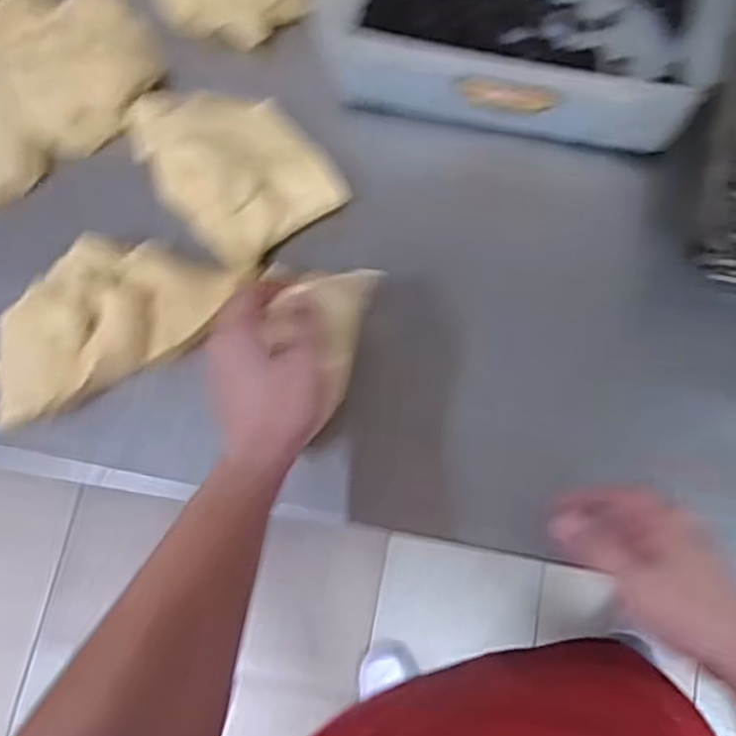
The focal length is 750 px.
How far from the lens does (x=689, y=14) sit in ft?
2.28

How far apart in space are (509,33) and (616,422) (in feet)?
1.30

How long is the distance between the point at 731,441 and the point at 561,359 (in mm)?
168

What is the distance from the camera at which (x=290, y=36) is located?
75.0 centimetres

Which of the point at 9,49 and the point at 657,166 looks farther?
the point at 9,49

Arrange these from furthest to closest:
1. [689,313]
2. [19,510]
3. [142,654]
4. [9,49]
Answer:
[19,510] → [9,49] → [689,313] → [142,654]

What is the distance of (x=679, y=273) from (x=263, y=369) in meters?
0.39

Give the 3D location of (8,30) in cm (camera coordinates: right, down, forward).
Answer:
(-32.2, -30.6, 73.7)

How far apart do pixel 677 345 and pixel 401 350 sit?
9.86 inches

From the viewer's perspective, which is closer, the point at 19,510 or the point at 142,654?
the point at 142,654

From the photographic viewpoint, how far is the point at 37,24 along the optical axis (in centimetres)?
73.9

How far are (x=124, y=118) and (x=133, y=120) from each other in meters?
0.01

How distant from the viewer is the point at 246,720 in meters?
1.28

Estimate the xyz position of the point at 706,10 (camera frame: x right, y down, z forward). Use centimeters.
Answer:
(32.2, -33.9, 68.3)

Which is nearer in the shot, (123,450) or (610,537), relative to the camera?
(610,537)

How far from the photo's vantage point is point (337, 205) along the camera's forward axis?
688 mm

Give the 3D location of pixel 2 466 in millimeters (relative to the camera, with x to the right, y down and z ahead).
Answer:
(-749, 207, 1657)

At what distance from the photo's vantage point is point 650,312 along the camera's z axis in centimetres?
65.8

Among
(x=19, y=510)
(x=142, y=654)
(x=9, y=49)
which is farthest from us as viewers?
(x=19, y=510)

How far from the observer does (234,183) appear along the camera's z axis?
2.164 ft

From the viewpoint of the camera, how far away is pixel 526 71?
2.098 ft

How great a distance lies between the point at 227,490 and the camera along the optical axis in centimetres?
46.1

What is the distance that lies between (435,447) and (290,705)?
0.87 meters
